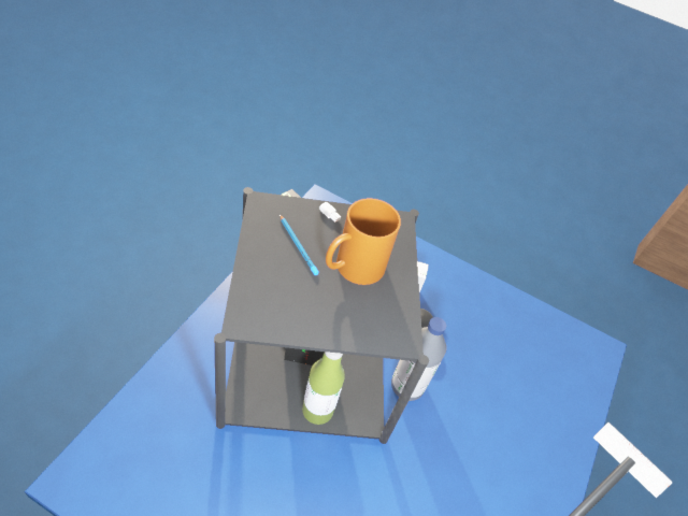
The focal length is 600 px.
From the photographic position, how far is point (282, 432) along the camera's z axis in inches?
43.72

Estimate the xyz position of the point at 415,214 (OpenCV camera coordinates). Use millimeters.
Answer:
(131, -79, 1100)

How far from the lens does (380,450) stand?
3.665ft

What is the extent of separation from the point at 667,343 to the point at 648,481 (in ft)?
7.022

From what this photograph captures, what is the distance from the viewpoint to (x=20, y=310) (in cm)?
221.0

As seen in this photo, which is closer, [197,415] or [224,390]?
[224,390]

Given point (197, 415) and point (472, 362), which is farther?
point (472, 362)

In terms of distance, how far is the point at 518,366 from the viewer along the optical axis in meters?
1.284

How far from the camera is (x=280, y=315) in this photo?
0.915 m

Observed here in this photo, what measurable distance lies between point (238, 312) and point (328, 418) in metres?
0.330

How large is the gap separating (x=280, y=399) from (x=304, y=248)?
0.320m

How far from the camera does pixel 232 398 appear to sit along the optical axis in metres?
1.130

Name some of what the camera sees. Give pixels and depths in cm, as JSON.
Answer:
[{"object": "bottle", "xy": [324, 388], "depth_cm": 101.7}, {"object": "pencil", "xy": [299, 246], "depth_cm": 99.8}, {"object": "mug", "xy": [362, 249], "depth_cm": 91.4}]

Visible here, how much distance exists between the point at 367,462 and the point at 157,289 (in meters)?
1.497

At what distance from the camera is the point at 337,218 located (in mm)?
1049

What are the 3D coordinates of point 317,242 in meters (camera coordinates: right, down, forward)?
(-0.045, -0.026, 1.020)

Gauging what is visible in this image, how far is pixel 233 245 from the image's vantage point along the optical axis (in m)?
2.556
